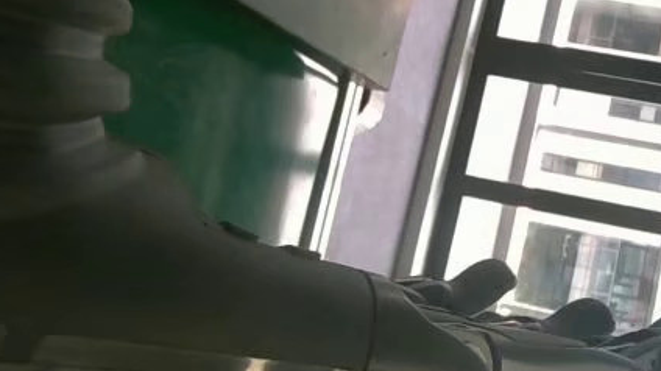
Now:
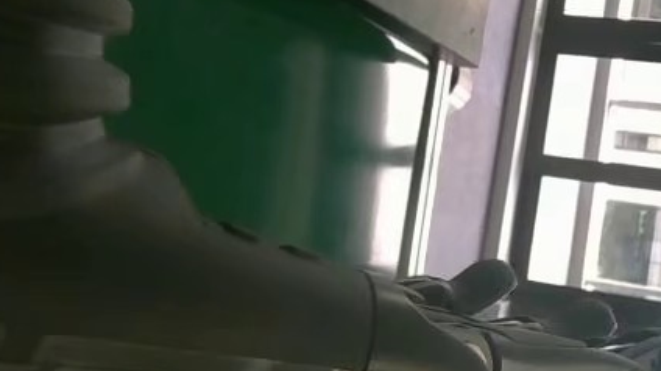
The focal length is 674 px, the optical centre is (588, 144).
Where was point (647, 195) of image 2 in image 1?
[570, 221]
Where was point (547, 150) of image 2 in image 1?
[470, 170]
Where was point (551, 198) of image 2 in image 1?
[470, 219]
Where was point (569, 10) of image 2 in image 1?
[503, 32]
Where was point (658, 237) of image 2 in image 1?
[581, 263]
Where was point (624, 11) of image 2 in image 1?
[560, 37]
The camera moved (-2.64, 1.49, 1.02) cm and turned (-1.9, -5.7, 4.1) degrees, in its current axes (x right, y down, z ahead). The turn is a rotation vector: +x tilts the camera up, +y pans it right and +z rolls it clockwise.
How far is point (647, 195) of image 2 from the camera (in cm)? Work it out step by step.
Match in image 1: (570, 221)
Lens distortion: small
Corrected for the turn = (570, 221) rotated by (1.9, 5.7, -4.1) degrees = (642, 197)
Parallax in x = 642 - 647 = -5 px, too small to triangulate
Depth by eye: about 266.4 cm
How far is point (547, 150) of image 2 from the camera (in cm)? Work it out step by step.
Match in image 1: (470, 170)
Lens distortion: small
Corrected for the turn = (470, 170) rotated by (1.9, 5.7, -4.1) degrees = (539, 153)
Parallax in x = 539 - 547 = -8 px, too small to triangulate
Depth by eye: about 279.5 cm
